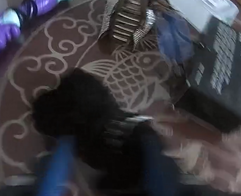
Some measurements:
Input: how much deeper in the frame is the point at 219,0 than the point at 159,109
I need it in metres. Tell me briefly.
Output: About 0.041 m.
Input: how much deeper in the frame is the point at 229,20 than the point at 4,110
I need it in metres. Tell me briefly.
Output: About 0.055 m.
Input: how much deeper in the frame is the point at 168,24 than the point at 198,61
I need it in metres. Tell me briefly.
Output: About 0.038 m.
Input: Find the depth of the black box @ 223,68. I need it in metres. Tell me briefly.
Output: Roughly 0.148 m from the viewpoint.
